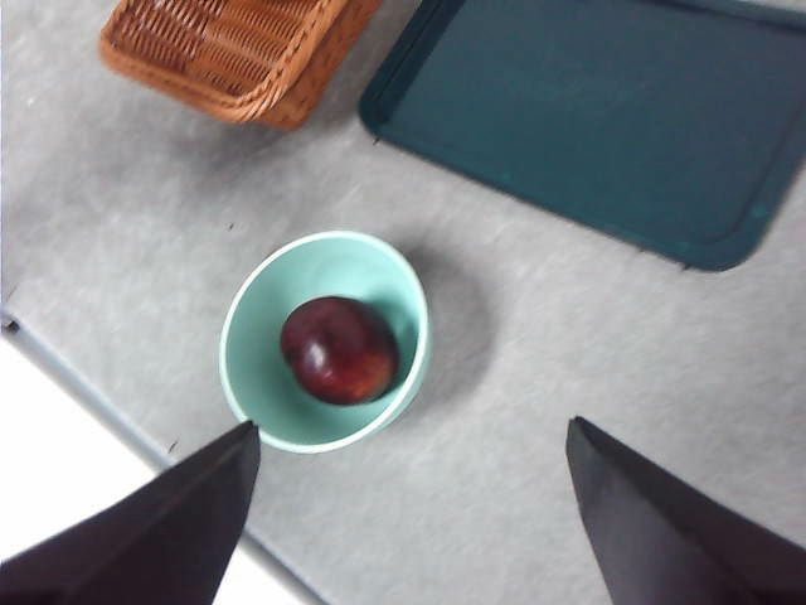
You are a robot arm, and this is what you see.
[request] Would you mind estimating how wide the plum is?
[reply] approximately 5.6 centimeters
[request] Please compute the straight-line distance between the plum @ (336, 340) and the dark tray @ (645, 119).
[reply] approximately 22.0 centimeters
